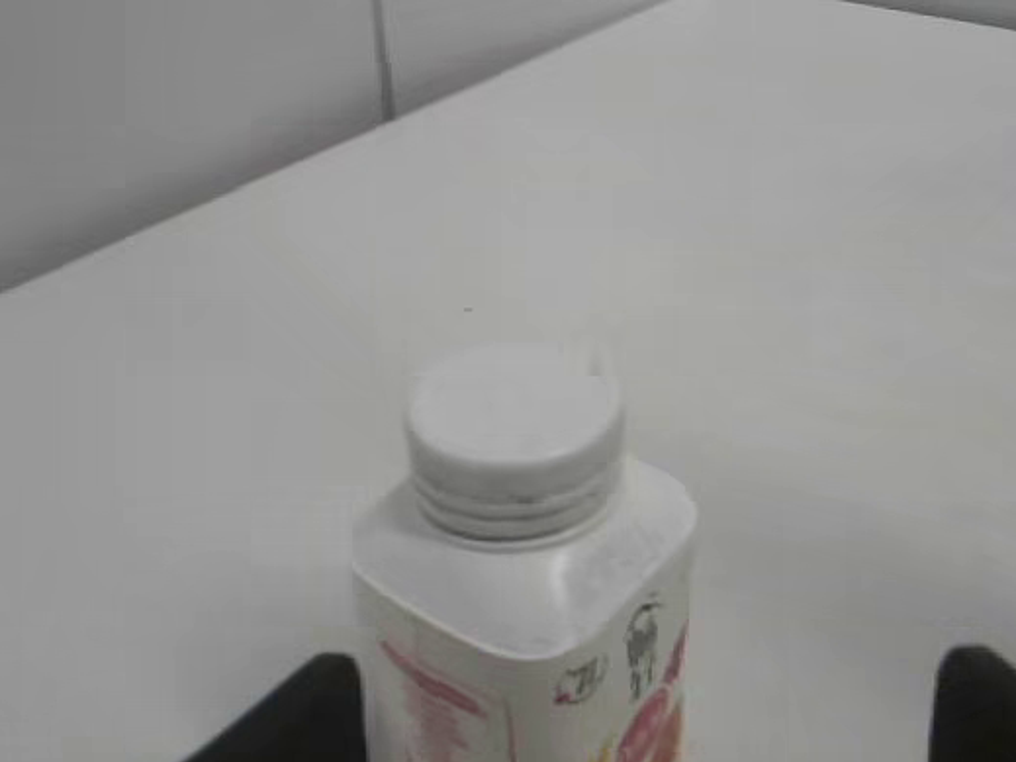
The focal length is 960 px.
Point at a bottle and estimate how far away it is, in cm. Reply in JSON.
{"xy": [539, 702], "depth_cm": 17.4}
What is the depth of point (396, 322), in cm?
39.7
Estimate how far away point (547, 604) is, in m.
0.172
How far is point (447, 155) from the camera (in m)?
0.524
